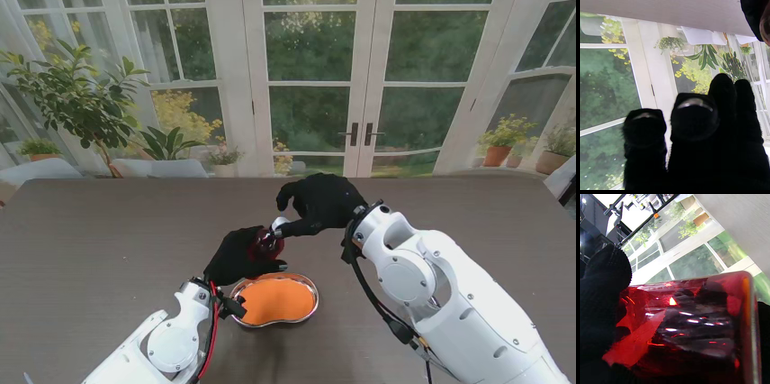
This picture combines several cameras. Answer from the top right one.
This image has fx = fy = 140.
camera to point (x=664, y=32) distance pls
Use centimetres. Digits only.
52.7
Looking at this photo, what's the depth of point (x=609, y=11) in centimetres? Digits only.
41.8
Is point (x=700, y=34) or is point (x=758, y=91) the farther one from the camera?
point (x=758, y=91)
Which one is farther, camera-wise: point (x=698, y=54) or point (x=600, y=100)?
point (x=698, y=54)
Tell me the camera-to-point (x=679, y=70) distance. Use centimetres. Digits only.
55.7
